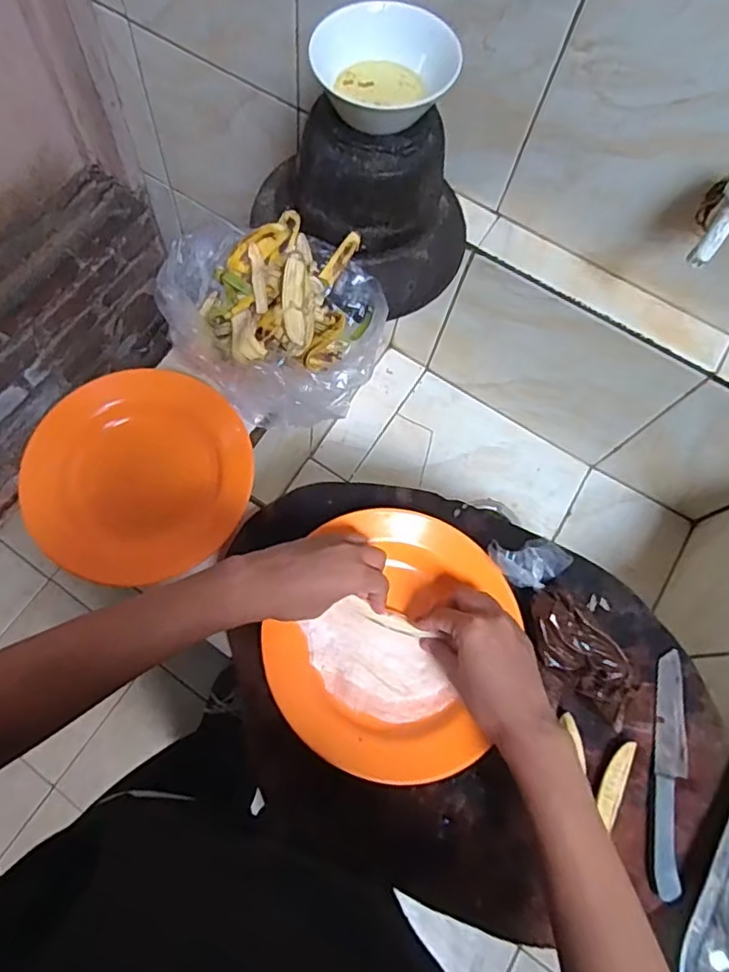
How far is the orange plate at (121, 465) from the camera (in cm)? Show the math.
Edge pixels: (17, 478), (253, 478)
True size across the line of sight: about 22.6 cm
Apparent size = 253 - 17 = 236 px
Focal length: about 590 px
Depth = focal length * true size / apparent size = 590 * 22.6 / 236 = 56.5 cm
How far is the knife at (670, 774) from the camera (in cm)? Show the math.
Edge pixels: (670, 649), (669, 903)
True size across the line of sight: about 20.6 cm
Apparent size = sqrt((670 - 669)^2 + (903 - 649)^2) = 254 px
Depth = focal length * true size / apparent size = 590 * 20.6 / 254 = 47.9 cm
